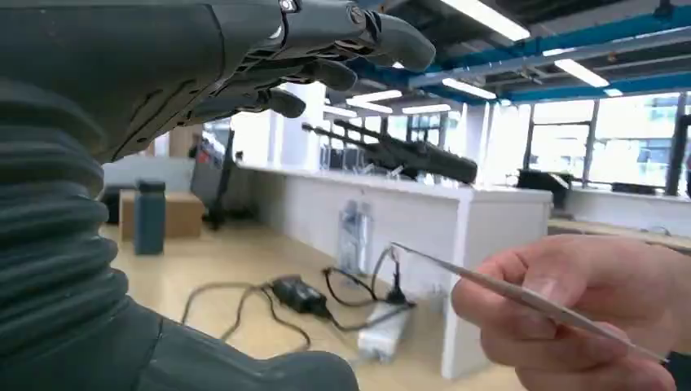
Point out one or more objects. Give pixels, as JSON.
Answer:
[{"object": "card", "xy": [521, 297]}]

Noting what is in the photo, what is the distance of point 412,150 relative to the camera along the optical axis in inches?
20.38

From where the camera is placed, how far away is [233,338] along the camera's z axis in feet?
1.70

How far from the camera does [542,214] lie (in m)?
0.49
